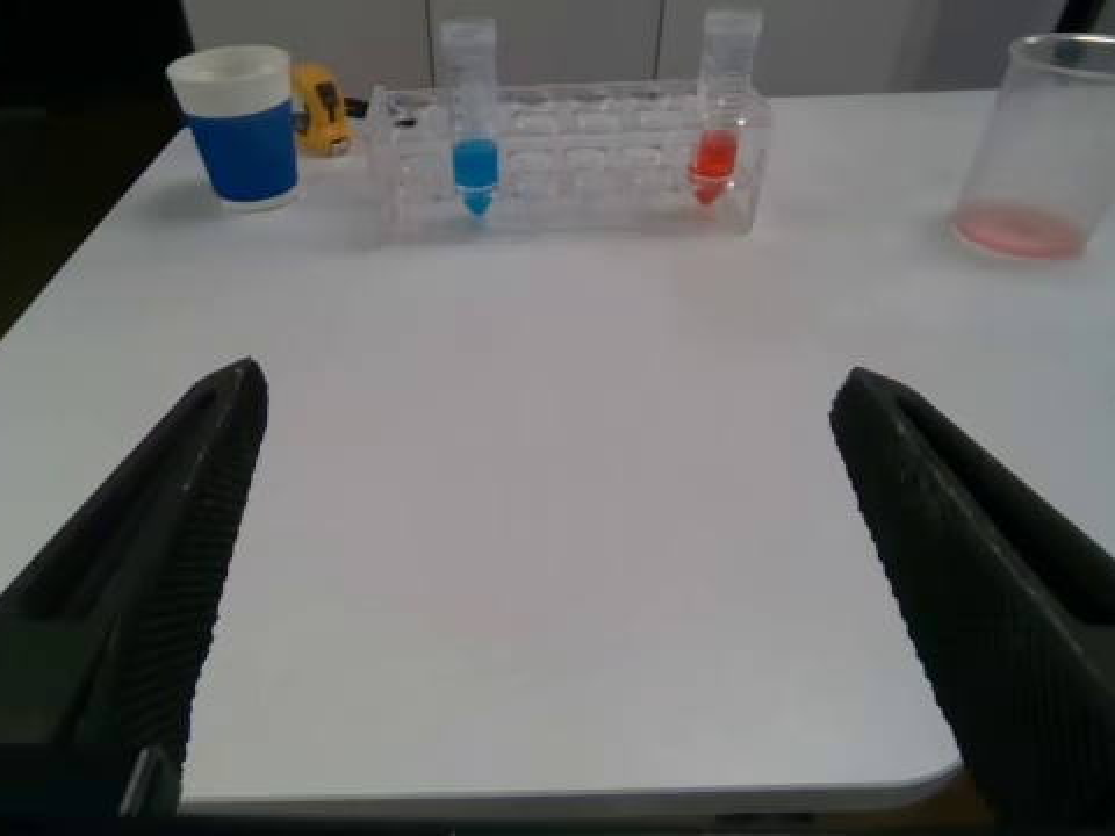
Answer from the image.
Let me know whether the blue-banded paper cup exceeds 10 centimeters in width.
no
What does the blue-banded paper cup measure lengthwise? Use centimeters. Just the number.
10.7
